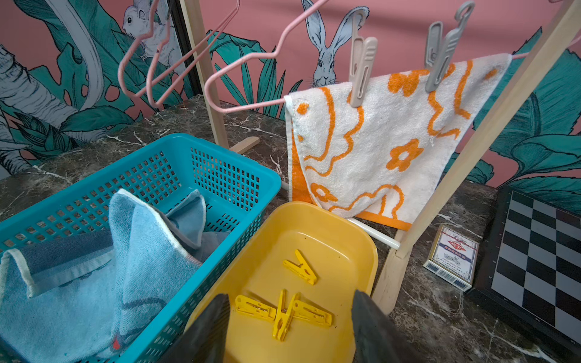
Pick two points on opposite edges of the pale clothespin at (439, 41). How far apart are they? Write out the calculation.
Physical size ~ 3.0 cm
Opposite edges: (427, 36), (455, 48)
Size in pixels = sqrt((455 - 427)**2 + (48 - 36)**2) = 30 px
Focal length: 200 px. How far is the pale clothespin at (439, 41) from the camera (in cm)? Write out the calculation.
Depth = focal length * physical size / size in pixels = 200 * 3.0 / 30 = 20.0 cm
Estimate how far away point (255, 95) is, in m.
0.721
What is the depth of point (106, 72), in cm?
58.4
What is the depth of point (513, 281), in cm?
28.9
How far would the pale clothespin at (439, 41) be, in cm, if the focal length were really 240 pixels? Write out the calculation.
Depth = focal length * physical size / size in pixels = 240 * 3.0 / 30 = 24.0 cm
